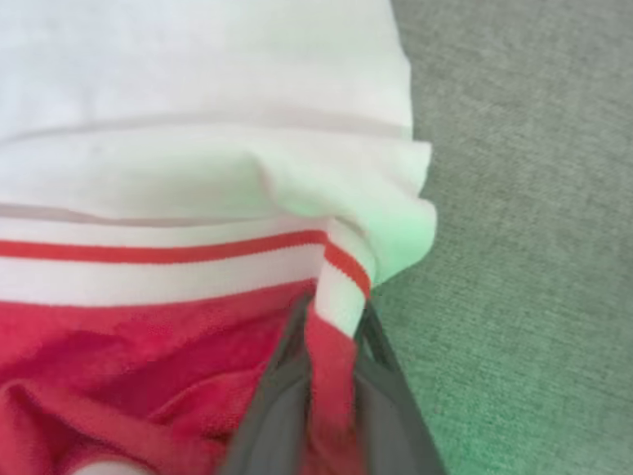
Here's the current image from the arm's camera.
[request] Checking: how far is the shirt @ (51, 336) from my camera right now? (Unit: millimeters)
[reply] The camera sees the shirt @ (51, 336) at a depth of 104 millimeters.
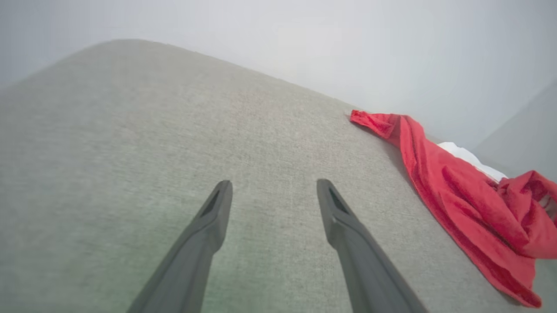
[request] Checking: how far is the garment @ (469, 196) from my camera right now? (Unit: millimeters)
[reply] The camera sees the garment @ (469, 196) at a depth of 258 millimeters.
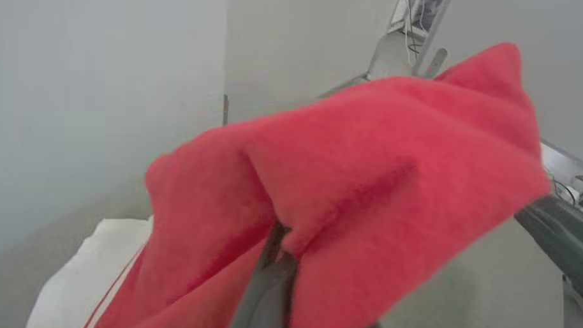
[request] Checking: how far is the surface at (81, 174) from my camera right now? (Unit: millimeters)
[reply] The camera sees the surface at (81, 174) at a depth of 425 millimeters.
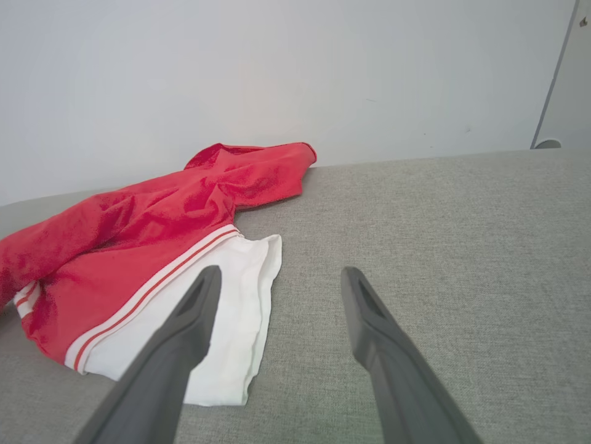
[request] Checking: how far is the surface at (572, 248) from my camera right now? (Unit: millimeters)
[reply] The camera sees the surface at (572, 248) at a depth of 223 millimeters.
